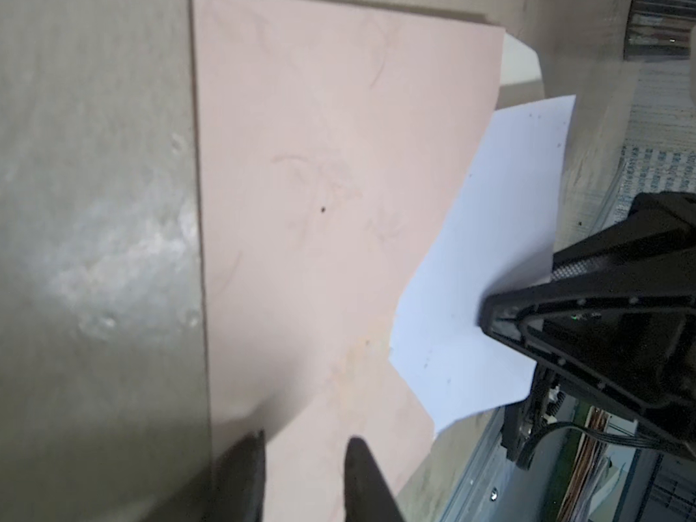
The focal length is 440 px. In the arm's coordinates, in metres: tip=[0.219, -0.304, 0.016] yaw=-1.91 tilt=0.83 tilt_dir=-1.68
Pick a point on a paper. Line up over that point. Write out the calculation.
Paper: at (463, 373)
Spot straight below the gripper: (268, 441)
Error right in the image ≈ 0.102 m
Error up in the image ≈ -0.035 m, ignoring height (the point only appears above the landing spot because of the viewpoint)
Image right, in the arm's axes = (cos(yaw), sin(yaw)) = (cos(-1.91), sin(-1.91)) = (-0.333, -0.943)
Image up, in the arm's axes = (-sin(yaw), cos(yaw)) = (0.943, -0.333)
Move = error right × image right + error up × image up = 0.102 × (-0.333, -0.943) + (-0.035) × (0.943, -0.333) = (-0.067, -0.085) m
Target = tip + move = (0.219, -0.304) + (-0.067, -0.085) = (0.152, -0.389) m
Distance to move = √((-0.067)² + (-0.085)²) = 0.108 m
Already lined up (within 0.02 m)? 0.108 ≥ 0.02, so no
